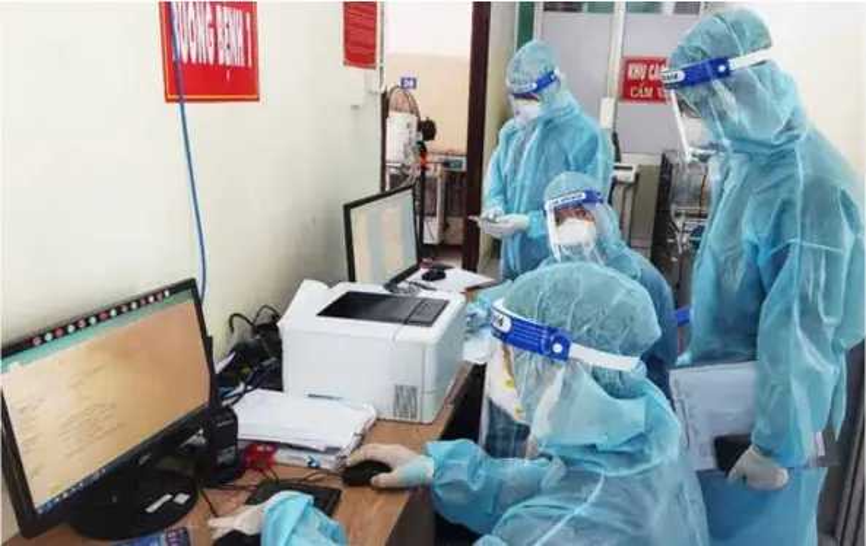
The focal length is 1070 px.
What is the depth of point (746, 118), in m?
2.323
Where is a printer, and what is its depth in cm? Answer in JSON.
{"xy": [374, 348], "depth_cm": 231.5}
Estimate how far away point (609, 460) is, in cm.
179.2
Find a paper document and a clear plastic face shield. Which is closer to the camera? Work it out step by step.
Paper document: at (303, 421), depth ≈ 222.4 cm
Clear plastic face shield: at (554, 380), depth ≈ 183.3 cm
Compare the depths: 183.3 < 222.4
Closer: clear plastic face shield
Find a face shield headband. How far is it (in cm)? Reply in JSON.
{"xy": [551, 342], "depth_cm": 181.3}
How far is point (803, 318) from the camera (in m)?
2.220
